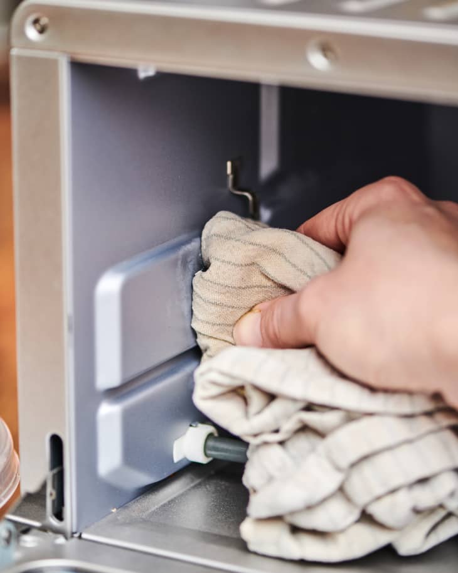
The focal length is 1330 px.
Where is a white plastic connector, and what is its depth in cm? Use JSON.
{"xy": [194, 444], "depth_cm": 59.5}
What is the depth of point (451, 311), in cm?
48.0
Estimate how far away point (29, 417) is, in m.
0.524
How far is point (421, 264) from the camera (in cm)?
49.0
